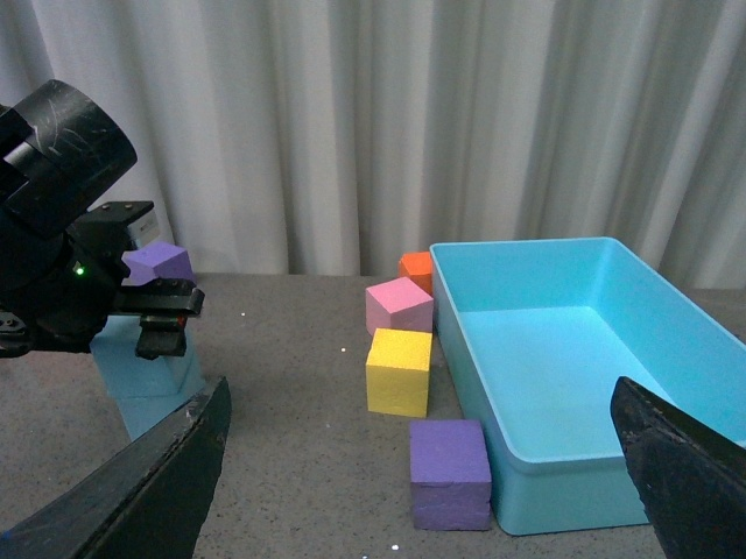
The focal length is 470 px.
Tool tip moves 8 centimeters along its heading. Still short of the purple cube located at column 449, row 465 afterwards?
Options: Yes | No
Yes
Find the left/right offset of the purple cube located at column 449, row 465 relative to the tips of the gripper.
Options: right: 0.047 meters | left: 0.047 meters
right: 0.047 meters
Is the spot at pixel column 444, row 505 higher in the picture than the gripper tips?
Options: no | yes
no
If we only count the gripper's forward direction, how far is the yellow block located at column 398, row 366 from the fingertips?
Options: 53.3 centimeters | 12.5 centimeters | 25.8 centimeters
25.8 centimeters
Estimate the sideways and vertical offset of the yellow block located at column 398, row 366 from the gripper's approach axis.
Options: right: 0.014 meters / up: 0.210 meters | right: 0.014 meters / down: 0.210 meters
right: 0.014 meters / down: 0.210 meters
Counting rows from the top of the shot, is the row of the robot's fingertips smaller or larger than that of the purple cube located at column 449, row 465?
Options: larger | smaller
smaller
